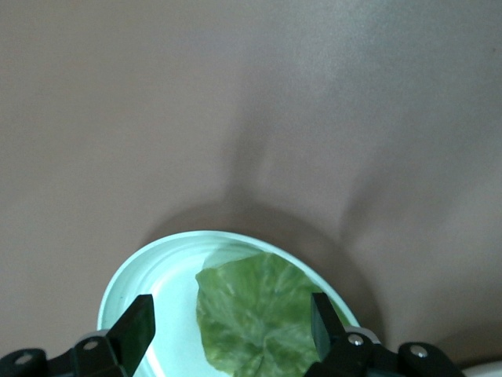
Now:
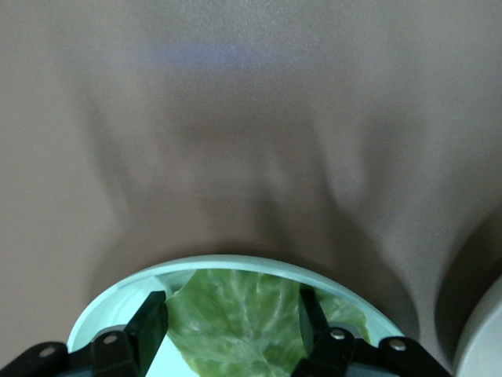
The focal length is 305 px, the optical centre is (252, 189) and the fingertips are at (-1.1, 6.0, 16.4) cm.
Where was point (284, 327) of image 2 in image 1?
[294, 324]
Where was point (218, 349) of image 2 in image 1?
[238, 317]
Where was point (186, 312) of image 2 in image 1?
[234, 277]
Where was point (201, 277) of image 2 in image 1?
[258, 260]
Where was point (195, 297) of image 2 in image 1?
[248, 270]
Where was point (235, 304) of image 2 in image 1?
[270, 292]
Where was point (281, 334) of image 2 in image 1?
[289, 330]
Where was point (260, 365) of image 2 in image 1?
[252, 348]
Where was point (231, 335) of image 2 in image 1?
[254, 313]
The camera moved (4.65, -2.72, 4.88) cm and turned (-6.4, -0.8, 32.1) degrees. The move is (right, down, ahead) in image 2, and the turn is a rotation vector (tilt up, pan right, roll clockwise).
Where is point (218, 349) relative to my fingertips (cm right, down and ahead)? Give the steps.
Match in image 1: (238, 317)
Lens distortion: small
Corrected for the turn = (238, 317) rotated by (6.4, 0.8, -32.1) degrees = (301, 268)
Shift in x = 301 - 218 = 83 px
Pixels from centre = 301 - 252 = 49 px
Depth = (focal length · move right - pixels from centre · move ahead) / shift = (305 · 4.65 - 49 · 4.88) / 83 = (1418.25 - 239.12) / 83 = 1179.13 / 83 = 14.2 cm
Right of the camera = (x - centre x) · depth / focal length = (218 - 252) · 14.2 / 305 = -1.6 cm
Down from the camera = (y - centre y) · depth / focal length = (349 - 189) · 14.2 / 305 = 7.4 cm
From the fingertips = (right, down, depth) - fingertips = (-1.6, 7.4, 14.2) - (-1.1, 6.0, 16.4) = (-0.5, 1.4, -2.2) cm
Between the fingers? maybe
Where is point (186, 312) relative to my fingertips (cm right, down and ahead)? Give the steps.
Match in image 1: (234, 277)
Lens distortion: small
Corrected for the turn = (234, 277) rotated by (6.4, 0.8, -32.1) degrees = (278, 238)
Shift in x = 278 - 186 = 92 px
Pixels from centre = 278 - 252 = 26 px
Depth = (focal length · move right - pixels from centre · move ahead) / shift = (305 · 4.65 - 26 · 4.88) / 92 = (1418.25 - 126.88) / 92 = 1291.37 / 92 = 14.0 cm
Right of the camera = (x - centre x) · depth / focal length = (186 - 252) · 14.0 / 305 = -3.0 cm
Down from the camera = (y - centre y) · depth / focal length = (312 - 189) · 14.0 / 305 = 5.6 cm
From the fingertips = (right, down, depth) - fingertips = (-3.0, 5.6, 14.0) - (-1.1, 6.0, 16.4) = (-1.9, -0.4, -2.4) cm
Between the fingers? maybe
